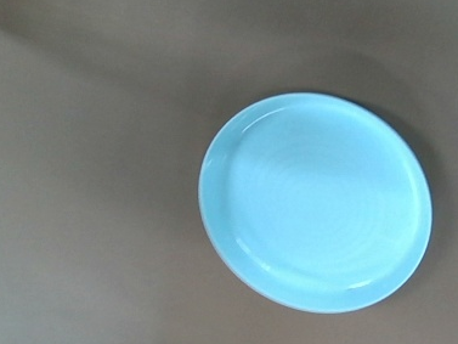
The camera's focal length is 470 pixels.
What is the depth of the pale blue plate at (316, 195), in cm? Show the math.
True size ~ 18.2 cm
Opposite edges: (231, 119), (399, 287)
Size in the image = sqrt((399 - 231)**2 + (287 - 119)**2) = 238 px
Distance from the camera = focal length * true size / size in the image = 470 * 18.2 / 238 = 35.9 cm
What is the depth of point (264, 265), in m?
0.42
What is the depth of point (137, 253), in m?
0.47
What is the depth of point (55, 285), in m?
0.53
